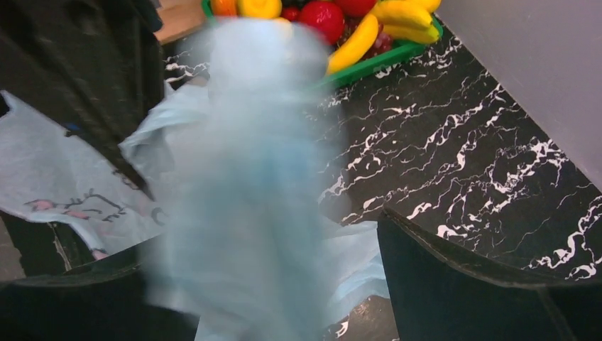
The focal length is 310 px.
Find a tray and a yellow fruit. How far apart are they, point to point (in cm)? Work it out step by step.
Tray: pixel (406, 50), depth ≈ 52.9 cm
Yellow fruit: pixel (354, 49), depth ≈ 49.9 cm
Offset across the image ≈ 9.6 cm
Depth offset = 52.9 - 49.9 = 3.0 cm
Distance = √(offset across the image² + depth offset²) = √(9.6² + 3.0²) = 10.1 cm
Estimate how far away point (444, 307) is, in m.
0.079
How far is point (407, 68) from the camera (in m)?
0.592
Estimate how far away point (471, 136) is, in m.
0.556
